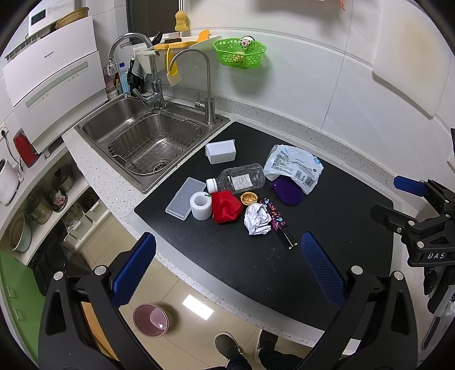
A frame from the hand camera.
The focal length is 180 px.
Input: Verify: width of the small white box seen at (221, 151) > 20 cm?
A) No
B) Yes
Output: A
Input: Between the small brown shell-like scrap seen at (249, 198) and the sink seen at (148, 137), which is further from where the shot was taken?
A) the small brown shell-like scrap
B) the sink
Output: B
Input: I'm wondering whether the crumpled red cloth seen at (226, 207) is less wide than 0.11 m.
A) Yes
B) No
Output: A
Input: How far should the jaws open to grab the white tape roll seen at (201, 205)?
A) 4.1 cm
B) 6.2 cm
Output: A
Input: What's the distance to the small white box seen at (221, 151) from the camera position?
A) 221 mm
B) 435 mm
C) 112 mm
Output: B
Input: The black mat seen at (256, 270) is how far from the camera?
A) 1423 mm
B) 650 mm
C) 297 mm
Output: C
